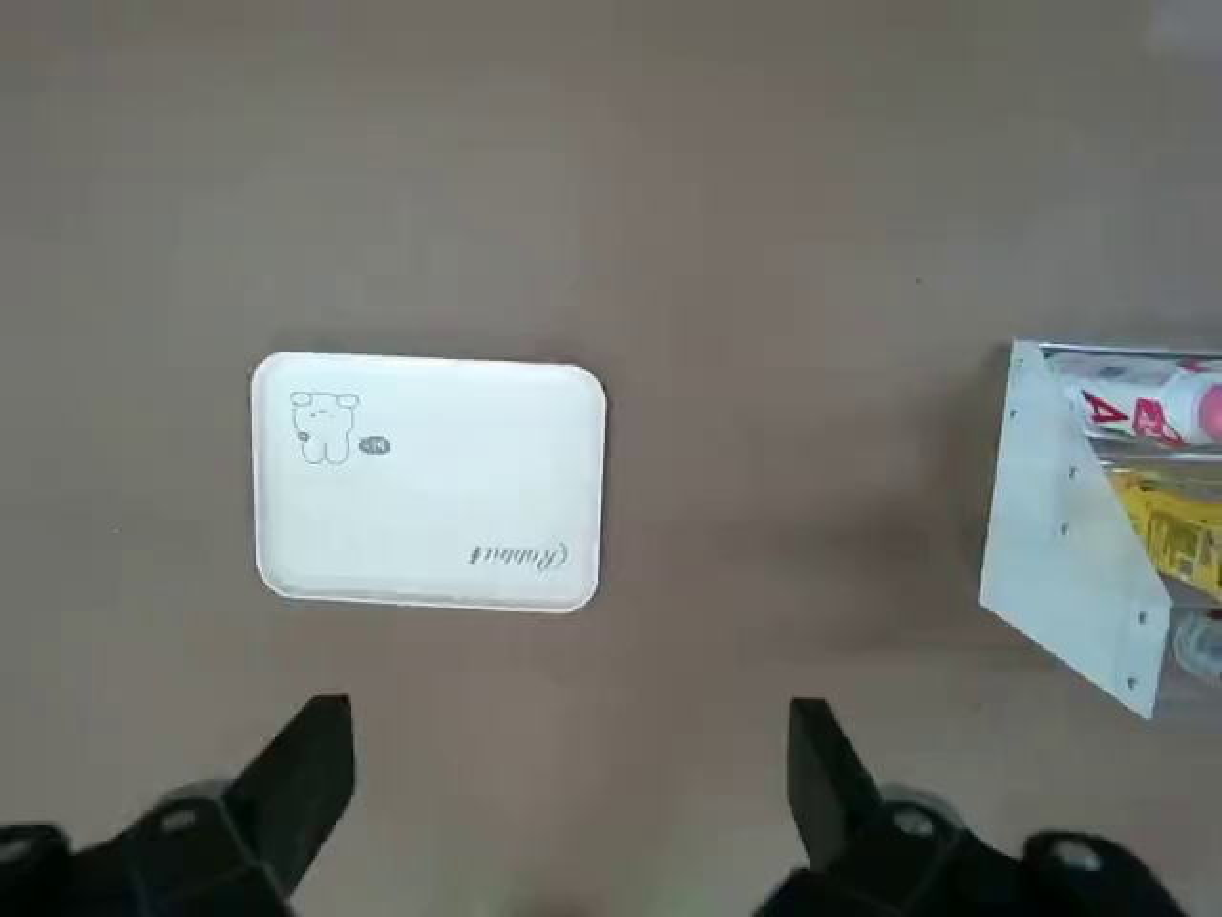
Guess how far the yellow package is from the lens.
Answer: 17.8 in
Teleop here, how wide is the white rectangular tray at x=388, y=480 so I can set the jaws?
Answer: 8.7 in
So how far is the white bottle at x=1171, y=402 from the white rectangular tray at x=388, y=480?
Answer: 23.4 in
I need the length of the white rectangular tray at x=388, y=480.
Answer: 12.2 in
